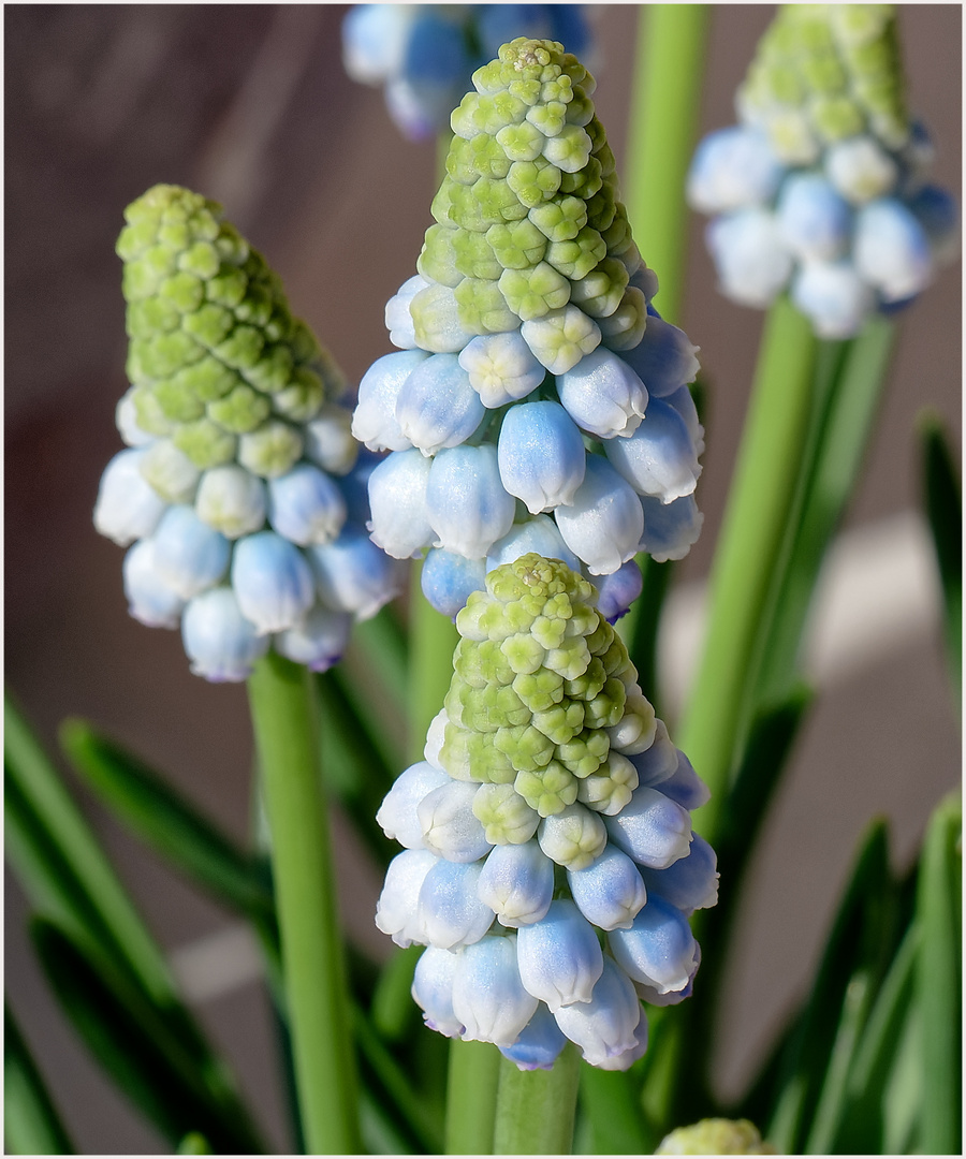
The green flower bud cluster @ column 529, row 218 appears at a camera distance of 8.1 centimetres.
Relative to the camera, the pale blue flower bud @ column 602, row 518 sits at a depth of 8.6 centimetres.
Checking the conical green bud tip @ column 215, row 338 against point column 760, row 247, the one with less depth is the conical green bud tip @ column 215, row 338.
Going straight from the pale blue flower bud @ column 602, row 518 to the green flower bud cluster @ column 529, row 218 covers 1.3 centimetres.
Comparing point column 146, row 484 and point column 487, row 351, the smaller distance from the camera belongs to point column 487, row 351.
